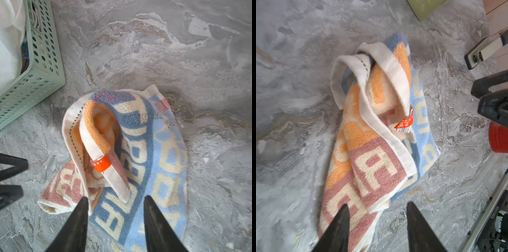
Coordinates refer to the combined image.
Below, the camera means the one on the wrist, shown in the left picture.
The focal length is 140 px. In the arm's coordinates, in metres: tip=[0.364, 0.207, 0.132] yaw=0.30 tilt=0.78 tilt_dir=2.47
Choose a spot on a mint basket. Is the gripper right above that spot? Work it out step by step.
Mint basket: at (28, 93)
Going straight down, the gripper lands at: (114, 204)
Error right in the image: about -0.234 m
Error up in the image: about 0.135 m
Image right, in the arm's axes = (cos(yaw), sin(yaw)) = (cos(0.30), sin(0.30)) = (0.955, 0.296)
Image up, in the arm's axes = (-sin(yaw), cos(yaw)) = (-0.296, 0.955)
Move = error right * image right + error up * image up = -0.234 * (0.955, 0.296) + 0.135 * (-0.296, 0.955) = (-0.263, 0.060) m
New position = tip + move = (0.364, 0.207) + (-0.263, 0.060) = (0.101, 0.267) m
Distance to move = sqrt((-0.263)^2 + 0.060^2) = 0.270 m
Lined up (within 0.02 m)? 0.270 >= 0.02, so no
